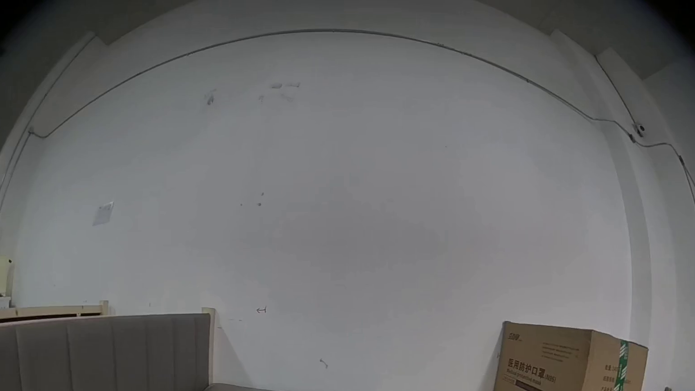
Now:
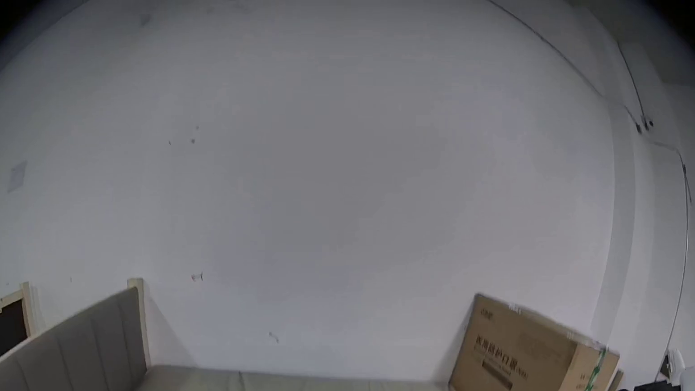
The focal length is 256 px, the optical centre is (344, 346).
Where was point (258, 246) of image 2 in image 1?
[311, 286]
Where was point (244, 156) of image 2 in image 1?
[299, 216]
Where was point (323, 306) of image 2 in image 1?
[366, 336]
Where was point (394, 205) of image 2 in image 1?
[419, 250]
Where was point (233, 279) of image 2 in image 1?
[291, 313]
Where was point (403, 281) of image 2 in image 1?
[434, 314]
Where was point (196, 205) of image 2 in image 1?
[262, 253]
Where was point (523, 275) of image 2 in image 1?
[546, 300]
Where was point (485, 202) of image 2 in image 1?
[498, 238]
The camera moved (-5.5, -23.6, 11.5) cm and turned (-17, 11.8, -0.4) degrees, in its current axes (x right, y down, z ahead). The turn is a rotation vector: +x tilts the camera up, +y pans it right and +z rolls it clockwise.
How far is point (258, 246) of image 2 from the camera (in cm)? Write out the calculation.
Match in image 1: (311, 286)
Lens distortion: too large to triangulate
Depth ≈ 88.7 cm
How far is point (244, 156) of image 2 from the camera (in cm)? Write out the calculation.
Match in image 1: (299, 216)
Lens distortion: too large to triangulate
Depth ≈ 72.9 cm
